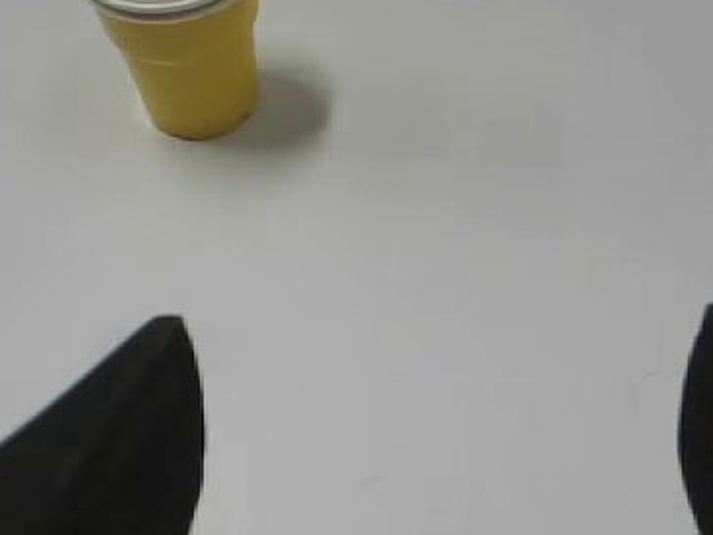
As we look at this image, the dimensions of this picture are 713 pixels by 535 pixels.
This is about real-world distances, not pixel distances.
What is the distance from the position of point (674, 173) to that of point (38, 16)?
30.8 cm

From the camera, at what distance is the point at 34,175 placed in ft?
1.371

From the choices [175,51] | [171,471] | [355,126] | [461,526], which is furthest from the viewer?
[355,126]

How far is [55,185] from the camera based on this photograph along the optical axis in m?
0.414

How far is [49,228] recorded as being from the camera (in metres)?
0.401

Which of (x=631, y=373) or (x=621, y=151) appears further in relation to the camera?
(x=621, y=151)

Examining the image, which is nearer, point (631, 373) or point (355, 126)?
point (631, 373)

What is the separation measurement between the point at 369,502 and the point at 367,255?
9.9cm

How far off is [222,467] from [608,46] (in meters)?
0.258

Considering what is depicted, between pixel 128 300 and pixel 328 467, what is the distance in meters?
0.104

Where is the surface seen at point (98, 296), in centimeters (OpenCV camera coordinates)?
(-9.7, 1.0, 38.1)

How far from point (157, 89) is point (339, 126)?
78mm

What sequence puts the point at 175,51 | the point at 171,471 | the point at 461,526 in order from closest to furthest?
the point at 171,471, the point at 461,526, the point at 175,51

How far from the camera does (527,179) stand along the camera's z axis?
399 millimetres

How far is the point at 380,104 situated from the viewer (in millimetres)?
429

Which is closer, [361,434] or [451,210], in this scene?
[361,434]

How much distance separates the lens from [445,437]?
0.338 meters

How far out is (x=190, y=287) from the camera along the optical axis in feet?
1.249

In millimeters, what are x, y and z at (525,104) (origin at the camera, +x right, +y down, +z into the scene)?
(76, -73, 423)

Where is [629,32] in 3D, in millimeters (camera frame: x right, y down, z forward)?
(131, -113, 444)

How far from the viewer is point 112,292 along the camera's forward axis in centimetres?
38.1

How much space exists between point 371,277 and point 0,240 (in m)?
0.147

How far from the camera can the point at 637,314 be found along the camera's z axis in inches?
14.16
